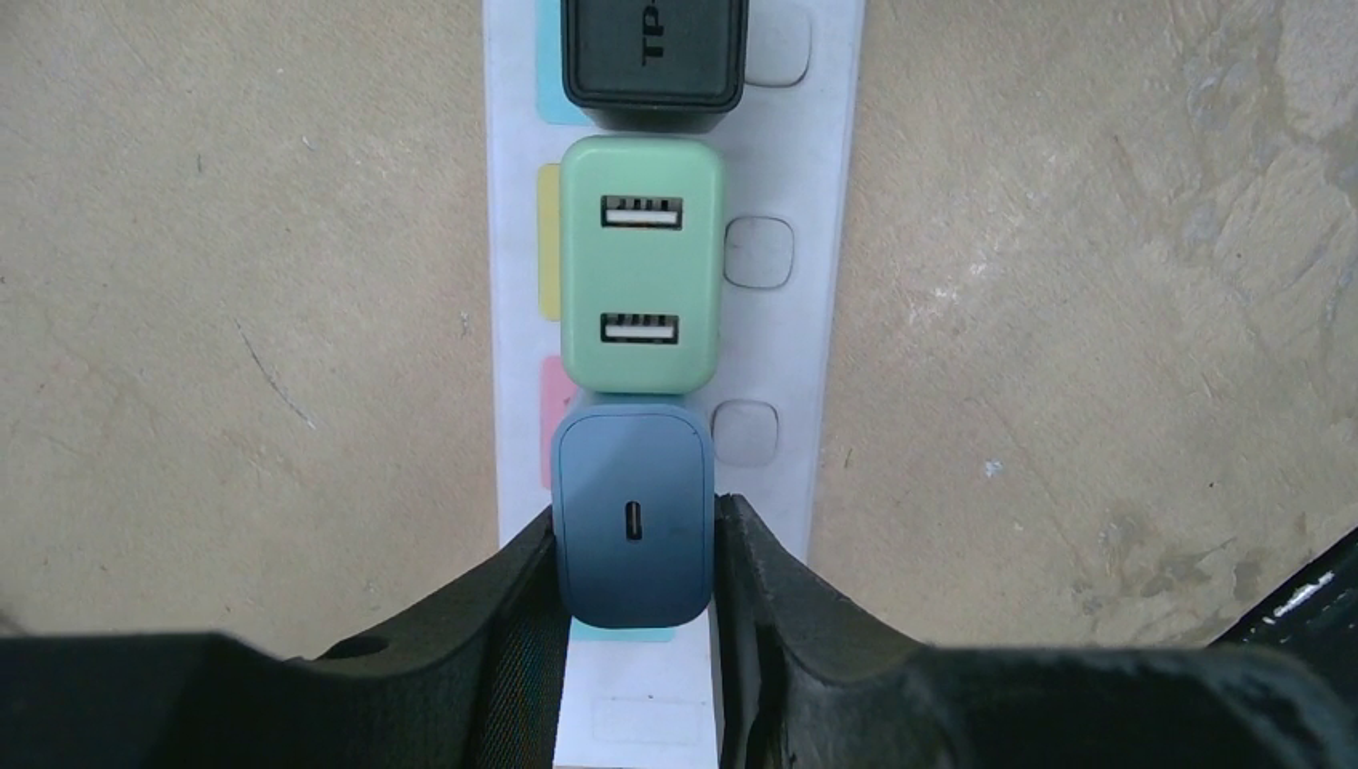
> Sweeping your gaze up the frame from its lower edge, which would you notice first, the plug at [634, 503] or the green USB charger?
The plug
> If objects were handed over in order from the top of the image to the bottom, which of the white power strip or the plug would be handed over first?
The plug
